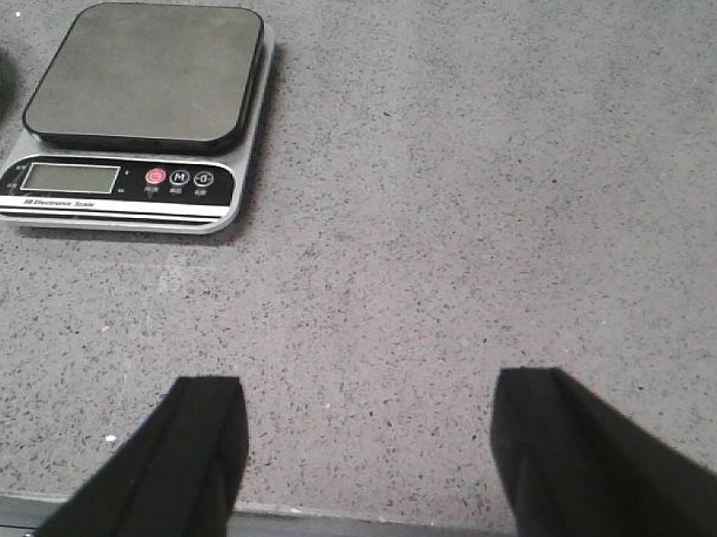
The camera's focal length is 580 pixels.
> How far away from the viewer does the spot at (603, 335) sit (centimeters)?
~32.3 centimetres
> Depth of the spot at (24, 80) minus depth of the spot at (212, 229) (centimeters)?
~9.9 centimetres
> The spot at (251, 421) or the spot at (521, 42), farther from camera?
The spot at (521, 42)
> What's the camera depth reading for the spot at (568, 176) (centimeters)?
~39.1 centimetres
